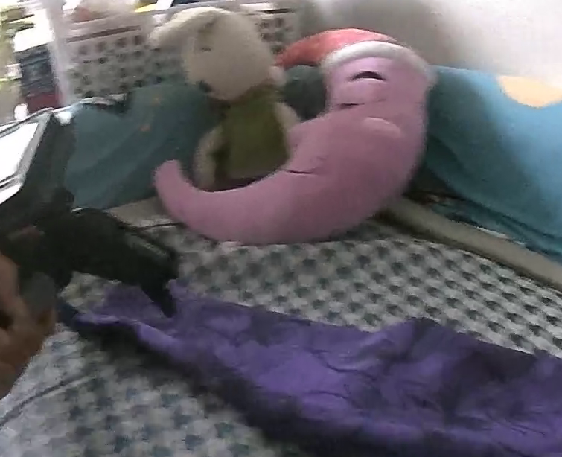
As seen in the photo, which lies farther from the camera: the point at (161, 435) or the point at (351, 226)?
The point at (351, 226)

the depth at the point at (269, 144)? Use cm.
Roughly 66.5 centimeters

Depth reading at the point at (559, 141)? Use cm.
Roughly 49.4 centimeters

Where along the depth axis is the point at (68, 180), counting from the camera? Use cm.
Roughly 63.6 centimeters

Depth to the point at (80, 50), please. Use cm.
Roughly 69.2 centimeters

